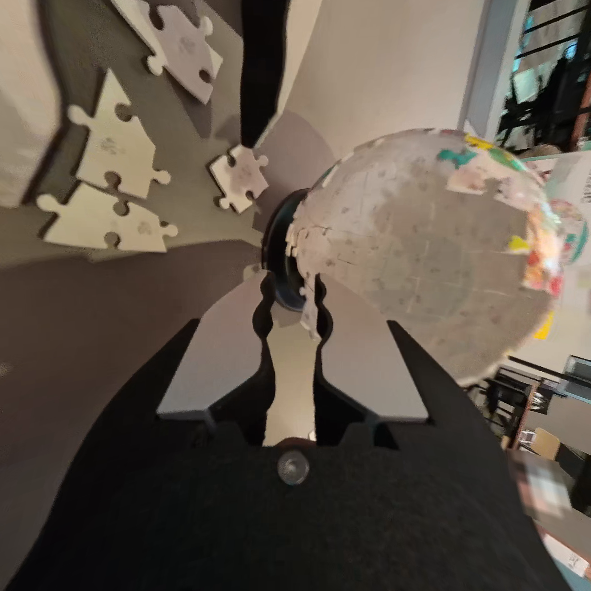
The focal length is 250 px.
The distance between the lens and point 363,360 is 7.7cm.
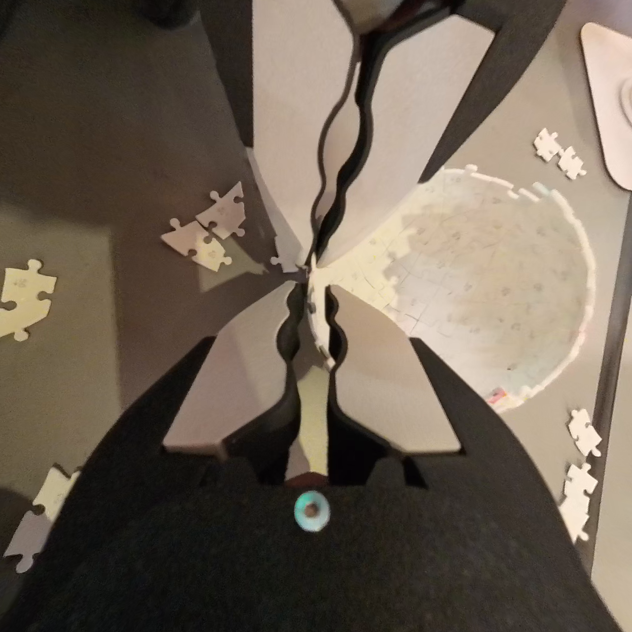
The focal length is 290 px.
The distance between the lens and point 85,256 is 17.3cm.
